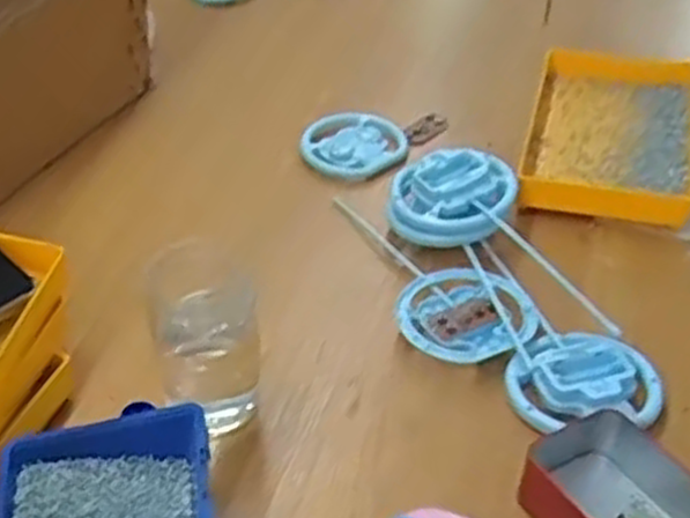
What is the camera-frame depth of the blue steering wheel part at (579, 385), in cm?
64.8
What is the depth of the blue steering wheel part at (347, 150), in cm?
87.0
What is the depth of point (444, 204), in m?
0.749
